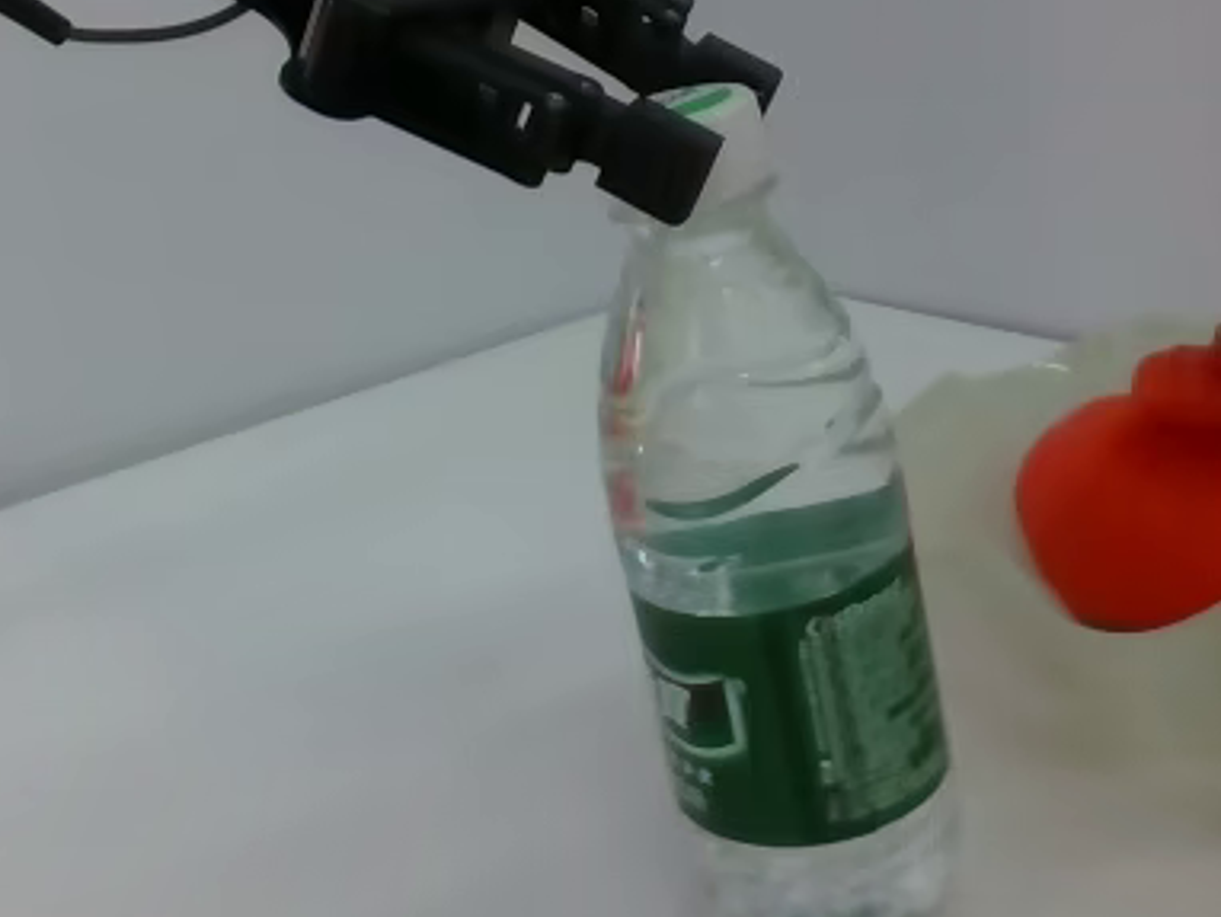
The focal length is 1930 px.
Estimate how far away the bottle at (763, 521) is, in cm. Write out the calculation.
Real span ≈ 6.0 cm
Edge pixels: (621, 549), (904, 495)
Span in pixels = √((904 − 621)² + (549 − 495)²) = 288 px
Depth = focal length × real span / span in pixels = 1930 × 6.0 / 288 = 40.2 cm
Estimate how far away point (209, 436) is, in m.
0.941
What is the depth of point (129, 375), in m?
0.922
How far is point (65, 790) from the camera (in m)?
0.588
